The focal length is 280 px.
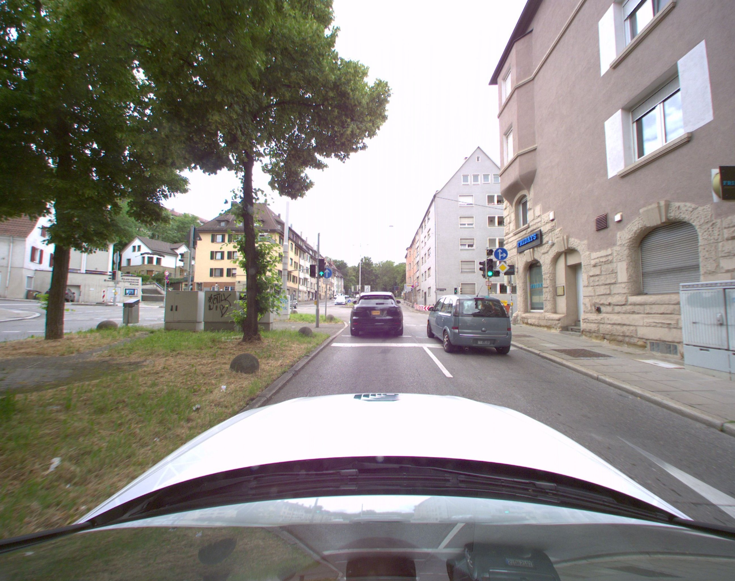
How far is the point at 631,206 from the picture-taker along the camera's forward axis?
7.47m

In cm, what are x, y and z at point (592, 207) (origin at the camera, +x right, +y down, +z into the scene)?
(708, -258, 887)

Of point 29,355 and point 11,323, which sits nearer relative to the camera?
point 29,355

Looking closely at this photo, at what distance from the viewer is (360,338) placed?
945 cm

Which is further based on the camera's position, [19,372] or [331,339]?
[331,339]

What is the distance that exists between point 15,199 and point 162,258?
211 ft

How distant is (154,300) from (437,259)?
38117 mm

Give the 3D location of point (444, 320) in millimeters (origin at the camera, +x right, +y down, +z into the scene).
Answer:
(1990, 882, 7634)

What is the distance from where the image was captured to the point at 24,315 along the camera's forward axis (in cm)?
1468

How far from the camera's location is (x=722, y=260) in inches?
215

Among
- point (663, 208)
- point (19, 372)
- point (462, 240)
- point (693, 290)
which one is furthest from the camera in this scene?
point (462, 240)

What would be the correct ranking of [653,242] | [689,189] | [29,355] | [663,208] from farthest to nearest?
[653,242], [663,208], [689,189], [29,355]

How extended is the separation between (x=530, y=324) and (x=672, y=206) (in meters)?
7.00

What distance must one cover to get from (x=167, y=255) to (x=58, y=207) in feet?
212

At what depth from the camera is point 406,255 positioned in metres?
69.5

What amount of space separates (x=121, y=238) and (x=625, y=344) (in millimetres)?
13188

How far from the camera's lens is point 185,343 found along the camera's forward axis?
252 inches

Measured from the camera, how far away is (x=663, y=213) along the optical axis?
6.62m

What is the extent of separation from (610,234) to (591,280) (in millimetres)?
1503

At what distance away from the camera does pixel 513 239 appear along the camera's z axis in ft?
46.2

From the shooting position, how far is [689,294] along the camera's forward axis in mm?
5415

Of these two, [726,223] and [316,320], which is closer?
[726,223]

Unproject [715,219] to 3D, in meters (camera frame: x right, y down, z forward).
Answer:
(6.94, -1.38, 5.57)
